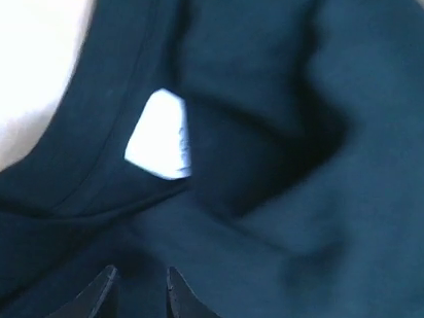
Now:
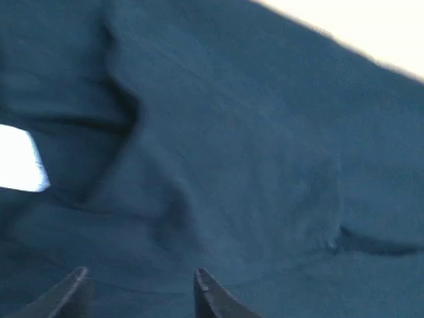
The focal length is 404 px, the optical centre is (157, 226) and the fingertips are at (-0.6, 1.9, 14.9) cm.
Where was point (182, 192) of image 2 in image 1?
[347, 239]
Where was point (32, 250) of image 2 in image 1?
[147, 250]
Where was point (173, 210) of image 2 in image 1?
[324, 254]
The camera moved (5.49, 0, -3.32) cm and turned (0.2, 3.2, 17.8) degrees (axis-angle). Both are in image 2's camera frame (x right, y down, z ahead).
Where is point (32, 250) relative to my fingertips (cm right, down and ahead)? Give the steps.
In image 1: (147, 250)
Lens distortion: small
With the camera's turn undone = (147, 250) rotated by (-0.2, -3.2, -17.8) degrees = (133, 257)
Shift in x = 133 − 32 = 101 px
Pixels from centre = 133 − 157 = -24 px
Depth = (focal length × move right − pixels from centre × move ahead) / shift = (404 × 5.49 − (-24) × (-3.32)) / 101 = (2217.96 − 79.68) / 101 = 2138.28 / 101 = 21.2 cm
Right of the camera = (x − centre x) × depth / focal length = (32 − 157) × 21.2 / 404 = -6.6 cm
Down from the camera = (y − centre y) × depth / focal length = (250 − 226) × 21.2 / 404 = 1.3 cm
From the fingertips = (right, down, depth) − fingertips = (-6.6, 1.3, 21.2) − (-0.6, 1.9, 14.9) = (-6.0, -0.6, 6.3) cm
Is that point where the fingertips would close? no
